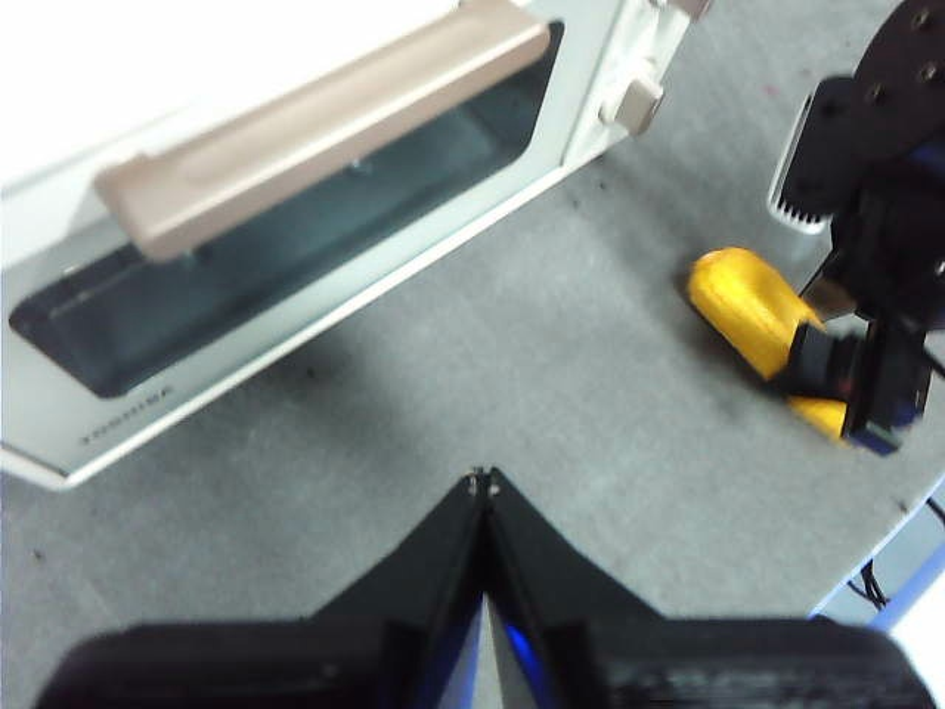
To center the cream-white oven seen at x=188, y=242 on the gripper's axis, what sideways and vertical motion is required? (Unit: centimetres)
Shift 7.7 cm left and 3.7 cm up.

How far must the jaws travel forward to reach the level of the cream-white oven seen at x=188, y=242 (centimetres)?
About 6.8 cm.

